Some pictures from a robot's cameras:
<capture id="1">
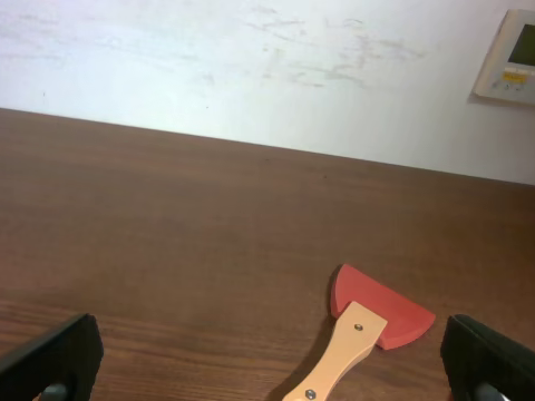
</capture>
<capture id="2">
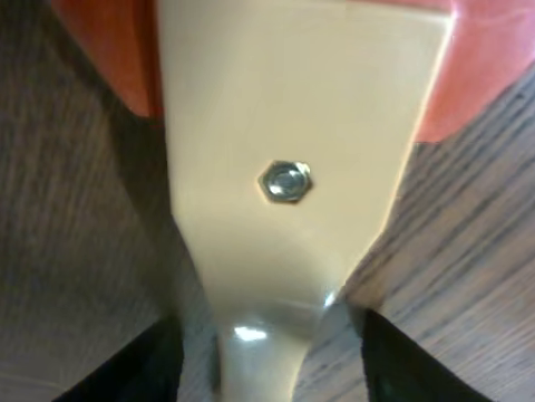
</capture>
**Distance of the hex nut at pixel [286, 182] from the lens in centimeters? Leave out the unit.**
5.3

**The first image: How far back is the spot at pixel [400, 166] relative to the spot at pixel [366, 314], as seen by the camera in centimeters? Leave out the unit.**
33.3

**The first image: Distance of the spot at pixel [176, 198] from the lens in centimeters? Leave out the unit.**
45.2

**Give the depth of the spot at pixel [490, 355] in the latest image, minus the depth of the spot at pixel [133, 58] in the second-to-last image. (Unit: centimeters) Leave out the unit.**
-46.1

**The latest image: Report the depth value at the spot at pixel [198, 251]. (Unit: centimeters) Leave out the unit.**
6.3

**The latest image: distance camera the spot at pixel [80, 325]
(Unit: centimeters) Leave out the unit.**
9.8

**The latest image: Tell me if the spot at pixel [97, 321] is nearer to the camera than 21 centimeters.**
yes

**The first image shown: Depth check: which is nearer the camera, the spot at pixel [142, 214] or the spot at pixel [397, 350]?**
spot at pixel [397, 350]

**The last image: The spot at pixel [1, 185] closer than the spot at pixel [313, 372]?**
yes

